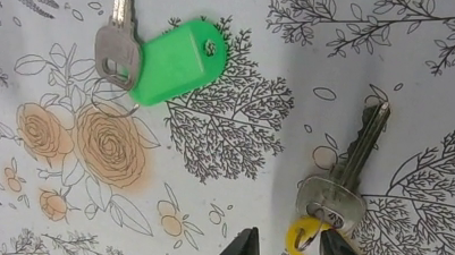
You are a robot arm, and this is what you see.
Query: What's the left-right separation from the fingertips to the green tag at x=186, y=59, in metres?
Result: 0.037m left
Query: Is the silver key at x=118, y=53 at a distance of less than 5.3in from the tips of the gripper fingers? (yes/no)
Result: yes
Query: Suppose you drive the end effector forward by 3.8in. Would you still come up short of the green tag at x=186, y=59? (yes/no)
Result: no
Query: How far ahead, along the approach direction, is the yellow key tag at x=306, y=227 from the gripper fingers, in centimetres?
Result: 1.2cm
